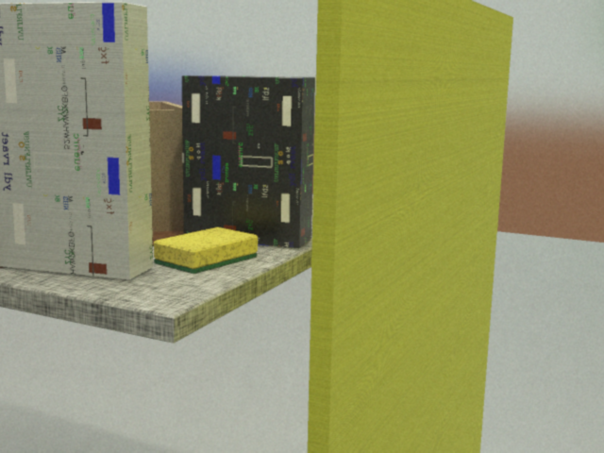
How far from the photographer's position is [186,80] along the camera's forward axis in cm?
94.5

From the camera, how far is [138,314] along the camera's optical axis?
0.70 m

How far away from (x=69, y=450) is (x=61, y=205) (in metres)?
1.57

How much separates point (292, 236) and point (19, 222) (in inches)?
13.09

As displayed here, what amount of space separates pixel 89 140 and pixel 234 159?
225 millimetres

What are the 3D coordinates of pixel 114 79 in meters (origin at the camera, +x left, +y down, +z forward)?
(0.192, -0.151, 0.749)

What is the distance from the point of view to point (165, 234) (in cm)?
101.3

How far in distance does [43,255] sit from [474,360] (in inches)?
27.97

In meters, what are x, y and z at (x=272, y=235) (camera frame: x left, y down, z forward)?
(0.039, 0.012, 0.955)

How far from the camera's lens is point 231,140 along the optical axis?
0.94 m

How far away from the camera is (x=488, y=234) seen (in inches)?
47.01

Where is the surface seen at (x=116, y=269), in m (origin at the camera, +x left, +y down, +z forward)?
(0.201, 0.047, 0.793)

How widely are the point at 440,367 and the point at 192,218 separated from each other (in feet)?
1.26

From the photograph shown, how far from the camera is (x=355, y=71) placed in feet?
1.94

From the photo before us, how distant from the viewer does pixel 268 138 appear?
3.052 ft

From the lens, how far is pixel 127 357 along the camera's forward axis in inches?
112.35

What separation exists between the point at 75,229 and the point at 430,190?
0.40m

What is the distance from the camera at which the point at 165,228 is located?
3.387ft
